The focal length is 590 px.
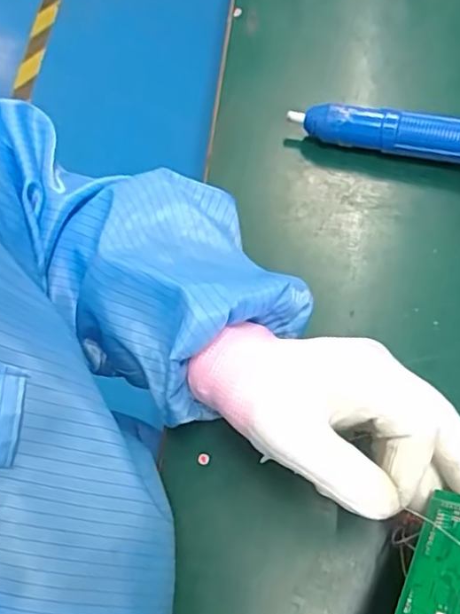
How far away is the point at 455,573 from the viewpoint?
23.3cm

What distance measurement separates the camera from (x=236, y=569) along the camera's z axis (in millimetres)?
304

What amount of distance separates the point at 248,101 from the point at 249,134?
0.04 meters

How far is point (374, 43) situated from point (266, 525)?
0.39 m

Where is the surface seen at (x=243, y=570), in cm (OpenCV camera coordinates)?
(0.7, 14.6, 30.4)

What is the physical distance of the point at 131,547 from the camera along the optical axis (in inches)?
9.02

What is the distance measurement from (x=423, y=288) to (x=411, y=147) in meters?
0.11

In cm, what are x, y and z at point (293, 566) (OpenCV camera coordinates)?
(3.5, 14.4, 30.2)

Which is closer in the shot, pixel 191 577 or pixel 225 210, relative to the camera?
pixel 191 577

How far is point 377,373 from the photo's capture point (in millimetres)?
271

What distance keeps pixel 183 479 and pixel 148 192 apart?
0.16 metres

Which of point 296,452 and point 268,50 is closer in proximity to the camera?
point 296,452

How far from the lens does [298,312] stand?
32.9cm

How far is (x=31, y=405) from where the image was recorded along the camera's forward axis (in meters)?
0.22

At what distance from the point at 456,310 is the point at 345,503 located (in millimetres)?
190

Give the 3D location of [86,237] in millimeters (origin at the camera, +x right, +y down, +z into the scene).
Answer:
(-80, -35, 350)

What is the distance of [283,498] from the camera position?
1.054 feet

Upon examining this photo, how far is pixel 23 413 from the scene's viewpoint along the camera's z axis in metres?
0.22

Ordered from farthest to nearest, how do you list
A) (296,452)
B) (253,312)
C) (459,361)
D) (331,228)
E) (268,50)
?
(268,50) > (331,228) > (459,361) > (253,312) > (296,452)

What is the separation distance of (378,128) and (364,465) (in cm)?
27.1

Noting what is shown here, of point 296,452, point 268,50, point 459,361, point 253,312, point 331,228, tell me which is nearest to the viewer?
point 296,452

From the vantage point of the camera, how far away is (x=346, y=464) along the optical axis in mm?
248

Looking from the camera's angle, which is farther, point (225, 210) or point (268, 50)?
point (268, 50)
